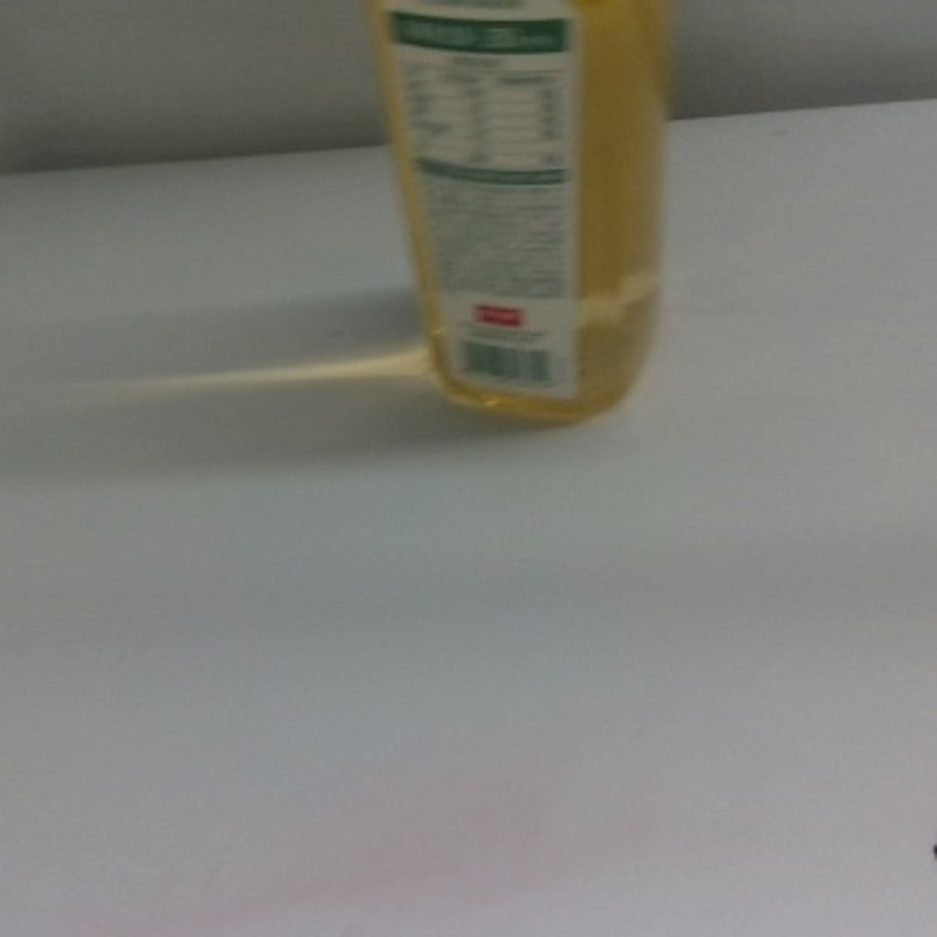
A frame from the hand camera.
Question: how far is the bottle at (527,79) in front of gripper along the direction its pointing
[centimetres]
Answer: 16.0 centimeters

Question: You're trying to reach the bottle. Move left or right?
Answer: right

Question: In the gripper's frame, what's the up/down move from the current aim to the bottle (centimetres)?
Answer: 6.4 centimeters up

